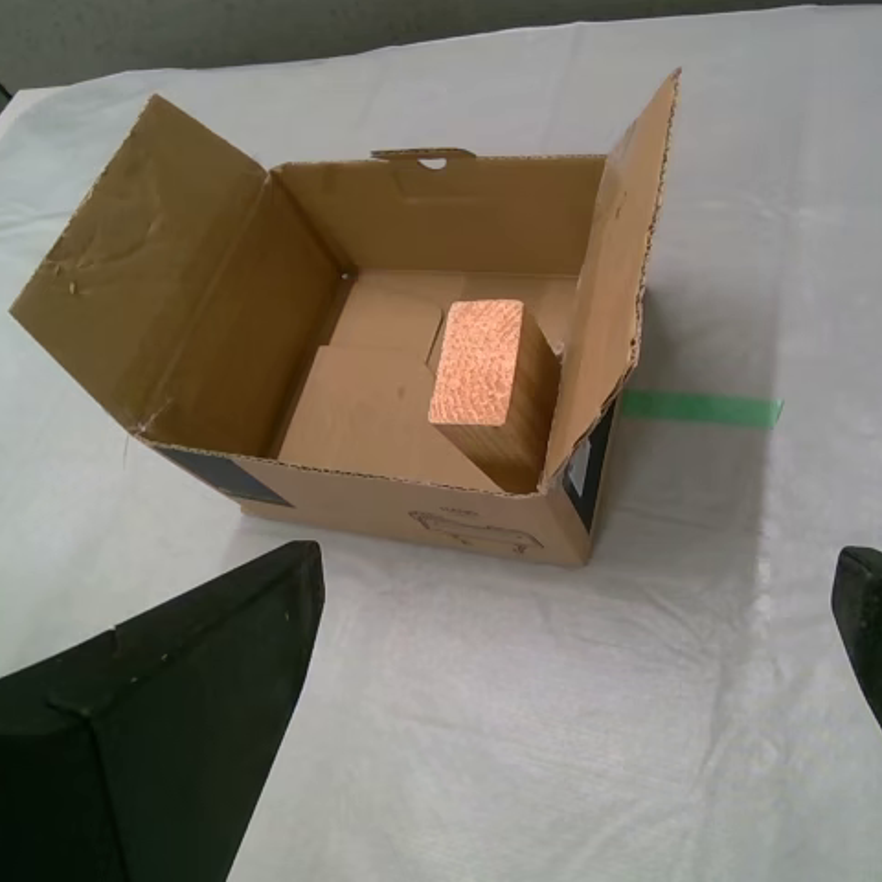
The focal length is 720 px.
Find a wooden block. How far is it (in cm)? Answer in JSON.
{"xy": [495, 395], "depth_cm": 30.4}
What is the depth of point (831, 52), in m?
0.517
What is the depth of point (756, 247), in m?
0.457
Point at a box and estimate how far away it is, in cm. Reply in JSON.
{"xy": [245, 311], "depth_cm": 44.5}
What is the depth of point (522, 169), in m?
0.402
